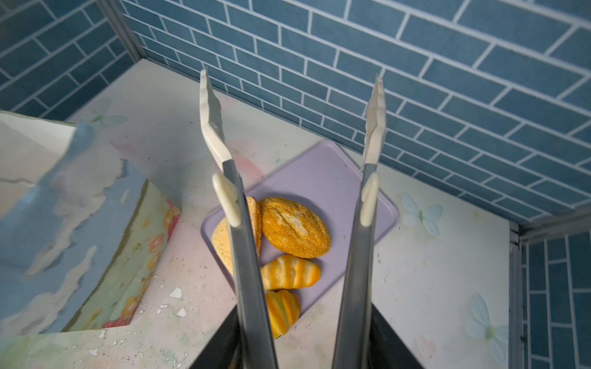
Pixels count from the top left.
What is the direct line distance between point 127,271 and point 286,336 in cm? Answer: 28.5 cm
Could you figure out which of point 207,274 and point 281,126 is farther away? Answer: point 281,126
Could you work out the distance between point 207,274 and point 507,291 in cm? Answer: 64.1 cm
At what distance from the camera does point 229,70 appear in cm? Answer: 54.3 cm
